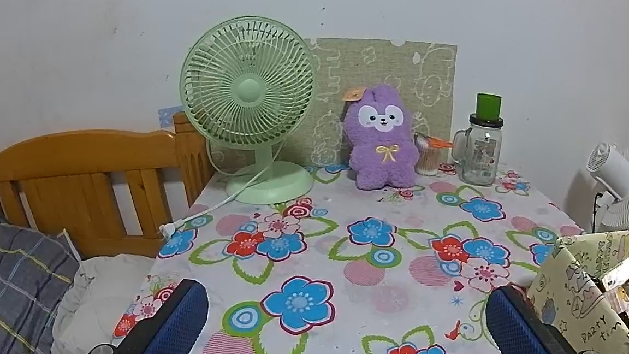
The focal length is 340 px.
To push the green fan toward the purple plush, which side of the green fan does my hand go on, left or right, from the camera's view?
left
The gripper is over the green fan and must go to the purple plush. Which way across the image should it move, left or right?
right
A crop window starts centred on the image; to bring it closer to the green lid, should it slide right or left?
right
